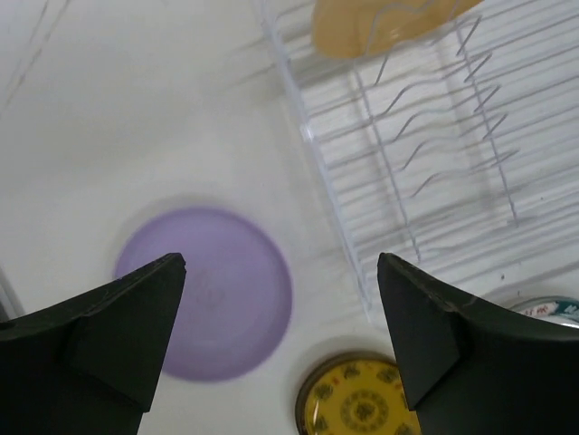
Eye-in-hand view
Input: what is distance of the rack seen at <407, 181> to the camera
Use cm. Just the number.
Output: 38.9
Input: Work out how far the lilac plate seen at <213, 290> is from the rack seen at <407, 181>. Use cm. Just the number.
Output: 25.0
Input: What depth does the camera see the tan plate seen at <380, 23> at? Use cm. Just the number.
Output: 29.6
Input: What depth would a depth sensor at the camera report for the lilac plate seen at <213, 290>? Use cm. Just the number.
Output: 40.4
